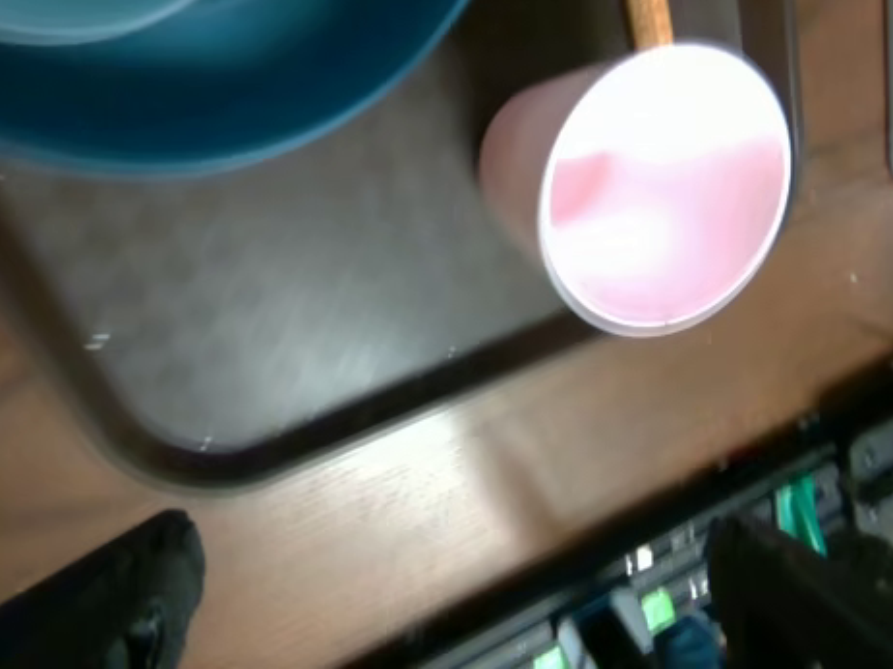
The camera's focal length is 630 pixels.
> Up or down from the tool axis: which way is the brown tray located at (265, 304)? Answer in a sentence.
In the gripper's own frame, the vertical direction toward the brown tray located at (265, 304) is down.
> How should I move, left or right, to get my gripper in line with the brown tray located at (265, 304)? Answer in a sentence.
Measured against the claw, the brown tray lies left.
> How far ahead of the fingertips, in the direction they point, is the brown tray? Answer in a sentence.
Depth-wise, along the approach, the brown tray lies in front of the fingers by 14.1 cm.
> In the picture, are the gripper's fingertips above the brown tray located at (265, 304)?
No.
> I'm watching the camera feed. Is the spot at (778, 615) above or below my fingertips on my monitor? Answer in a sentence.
In the shot, the spot at (778, 615) is below the fingertips.
